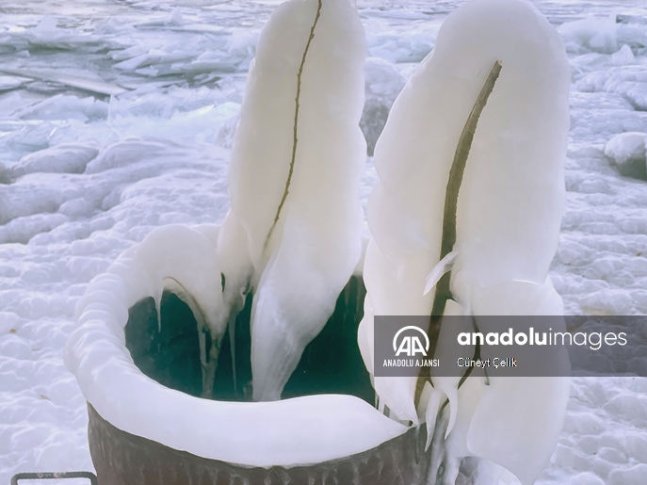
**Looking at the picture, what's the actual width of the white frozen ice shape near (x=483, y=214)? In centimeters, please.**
22.6 centimeters.

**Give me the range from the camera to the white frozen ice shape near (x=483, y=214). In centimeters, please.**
119.7 centimeters.

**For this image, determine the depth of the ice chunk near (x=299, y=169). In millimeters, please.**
1568 millimeters.

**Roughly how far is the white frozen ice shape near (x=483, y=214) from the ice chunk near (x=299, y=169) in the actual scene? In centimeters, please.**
43.7 centimeters.

